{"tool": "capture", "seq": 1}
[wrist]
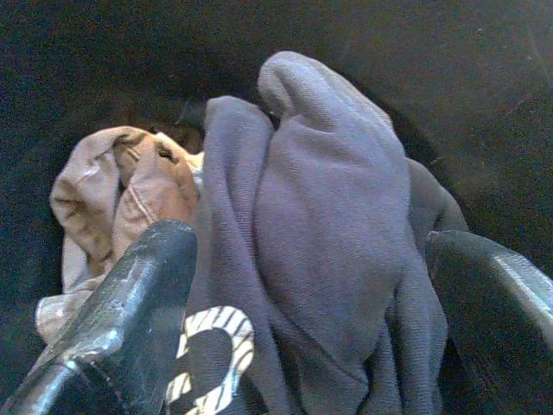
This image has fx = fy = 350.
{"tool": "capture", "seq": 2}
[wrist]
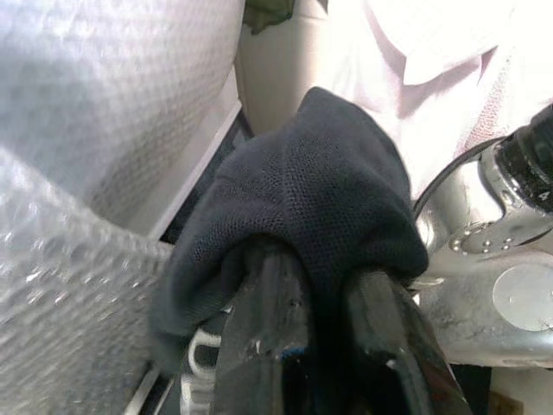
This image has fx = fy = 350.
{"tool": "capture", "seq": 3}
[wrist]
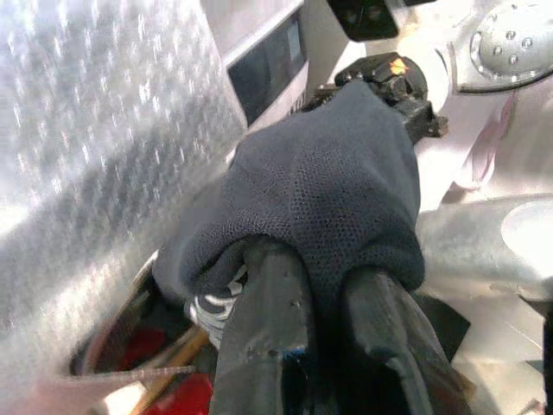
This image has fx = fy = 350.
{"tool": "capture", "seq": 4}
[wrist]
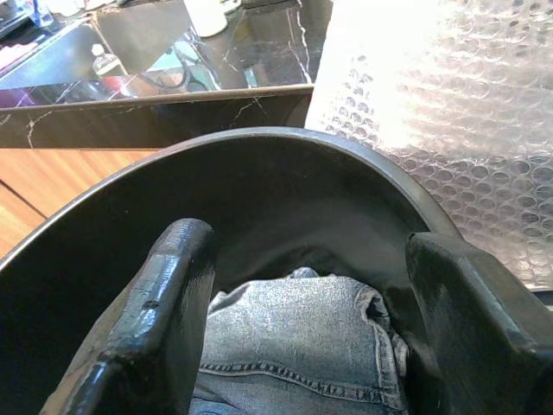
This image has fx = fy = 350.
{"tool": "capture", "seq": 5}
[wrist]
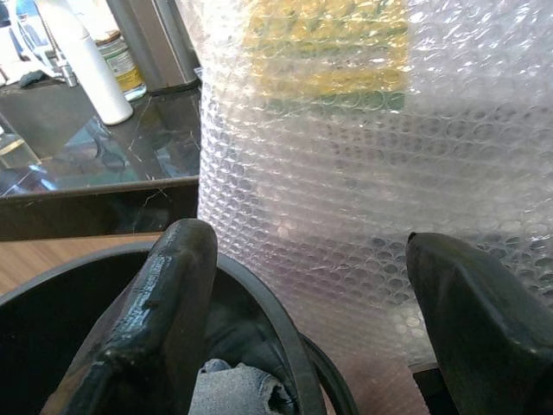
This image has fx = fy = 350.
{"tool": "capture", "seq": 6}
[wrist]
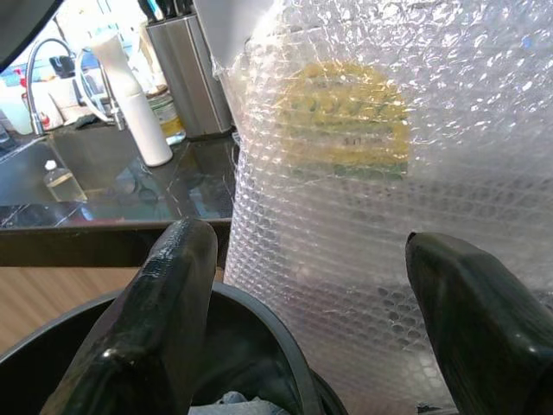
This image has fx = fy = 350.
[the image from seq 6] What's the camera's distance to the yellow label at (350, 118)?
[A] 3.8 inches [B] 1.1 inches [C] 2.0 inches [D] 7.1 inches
[D]
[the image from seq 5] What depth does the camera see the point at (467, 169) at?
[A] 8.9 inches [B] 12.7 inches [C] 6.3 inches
[C]
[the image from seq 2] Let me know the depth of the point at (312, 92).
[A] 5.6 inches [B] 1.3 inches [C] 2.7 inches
[A]
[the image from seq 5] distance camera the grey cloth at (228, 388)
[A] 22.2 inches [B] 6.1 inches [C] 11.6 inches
[C]
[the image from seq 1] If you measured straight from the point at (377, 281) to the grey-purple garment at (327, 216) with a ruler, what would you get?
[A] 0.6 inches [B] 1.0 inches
[B]
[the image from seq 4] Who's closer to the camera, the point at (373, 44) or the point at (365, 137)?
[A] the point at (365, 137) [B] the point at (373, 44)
[B]
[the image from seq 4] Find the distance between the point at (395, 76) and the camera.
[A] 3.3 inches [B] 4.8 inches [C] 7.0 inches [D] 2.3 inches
[C]
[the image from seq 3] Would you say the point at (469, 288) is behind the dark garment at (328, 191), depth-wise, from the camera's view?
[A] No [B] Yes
[B]
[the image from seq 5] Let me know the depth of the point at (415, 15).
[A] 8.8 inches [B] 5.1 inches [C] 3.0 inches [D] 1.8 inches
[B]
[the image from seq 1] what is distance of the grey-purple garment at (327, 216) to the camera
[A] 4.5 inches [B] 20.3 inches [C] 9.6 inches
[A]
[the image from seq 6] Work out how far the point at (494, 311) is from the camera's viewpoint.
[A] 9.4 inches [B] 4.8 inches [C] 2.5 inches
[C]
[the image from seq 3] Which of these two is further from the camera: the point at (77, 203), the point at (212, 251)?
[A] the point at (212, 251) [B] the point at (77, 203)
[B]
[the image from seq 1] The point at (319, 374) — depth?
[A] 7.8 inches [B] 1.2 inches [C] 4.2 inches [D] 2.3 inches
[C]
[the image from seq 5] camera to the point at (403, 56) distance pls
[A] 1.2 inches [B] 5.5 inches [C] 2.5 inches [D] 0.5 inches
[B]
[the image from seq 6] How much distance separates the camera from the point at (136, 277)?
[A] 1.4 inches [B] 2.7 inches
[B]
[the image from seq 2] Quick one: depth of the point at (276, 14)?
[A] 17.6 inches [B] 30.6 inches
[A]
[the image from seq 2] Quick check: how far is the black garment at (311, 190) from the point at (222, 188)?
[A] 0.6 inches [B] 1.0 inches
[B]
